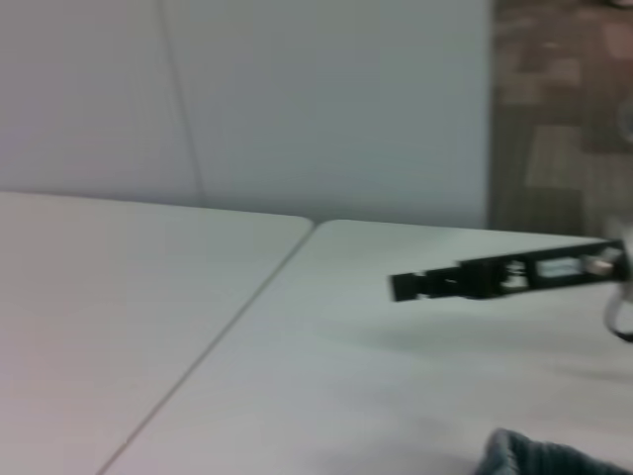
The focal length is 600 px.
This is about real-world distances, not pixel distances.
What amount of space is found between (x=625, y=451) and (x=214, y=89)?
0.60 m

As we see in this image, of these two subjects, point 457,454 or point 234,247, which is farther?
point 234,247

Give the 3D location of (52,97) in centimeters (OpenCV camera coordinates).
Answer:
(-36.4, -20.3, 86.2)

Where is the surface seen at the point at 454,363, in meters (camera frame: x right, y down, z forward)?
(0.117, 0.100, 0.491)

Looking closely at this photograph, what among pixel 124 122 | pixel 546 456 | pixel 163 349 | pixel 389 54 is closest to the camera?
pixel 546 456

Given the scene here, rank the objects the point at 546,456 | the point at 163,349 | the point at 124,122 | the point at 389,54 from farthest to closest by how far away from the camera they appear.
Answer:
1. the point at 124,122
2. the point at 389,54
3. the point at 163,349
4. the point at 546,456

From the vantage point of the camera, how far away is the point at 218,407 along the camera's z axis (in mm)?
473

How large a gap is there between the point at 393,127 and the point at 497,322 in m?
0.28

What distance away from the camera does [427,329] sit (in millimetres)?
536

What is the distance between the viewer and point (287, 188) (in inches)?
31.54

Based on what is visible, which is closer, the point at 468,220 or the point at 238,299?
the point at 238,299

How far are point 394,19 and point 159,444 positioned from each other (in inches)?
19.13

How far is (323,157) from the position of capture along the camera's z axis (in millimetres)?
761

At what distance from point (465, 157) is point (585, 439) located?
373 mm

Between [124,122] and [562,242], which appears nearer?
[562,242]

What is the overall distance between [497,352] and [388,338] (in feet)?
0.30

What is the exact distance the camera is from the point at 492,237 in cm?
67.7

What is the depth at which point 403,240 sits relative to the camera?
27.27 inches

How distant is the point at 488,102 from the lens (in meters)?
0.67

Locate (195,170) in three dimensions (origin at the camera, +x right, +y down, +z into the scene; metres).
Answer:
(-0.159, -0.097, 0.839)

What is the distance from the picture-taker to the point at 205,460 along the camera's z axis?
0.42 m

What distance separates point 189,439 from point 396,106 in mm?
437

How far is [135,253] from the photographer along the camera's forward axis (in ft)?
2.42
